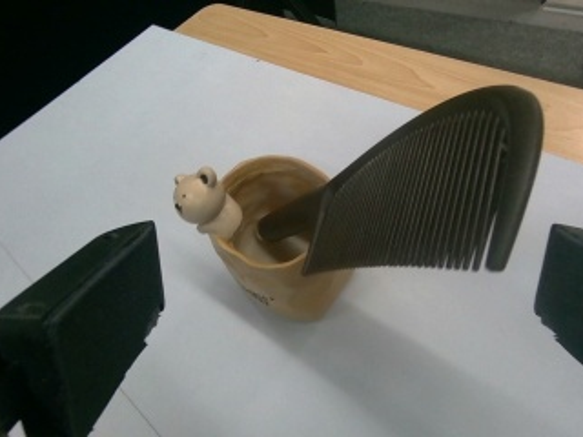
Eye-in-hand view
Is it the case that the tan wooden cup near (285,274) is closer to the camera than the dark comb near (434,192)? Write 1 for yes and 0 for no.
0

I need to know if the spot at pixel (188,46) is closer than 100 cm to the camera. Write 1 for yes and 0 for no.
1

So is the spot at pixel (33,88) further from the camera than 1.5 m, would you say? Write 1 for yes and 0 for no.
0

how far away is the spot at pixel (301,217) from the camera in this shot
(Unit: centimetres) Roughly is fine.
20 cm

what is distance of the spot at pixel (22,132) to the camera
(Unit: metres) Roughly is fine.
0.45 m

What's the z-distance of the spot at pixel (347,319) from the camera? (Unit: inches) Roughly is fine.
10 in

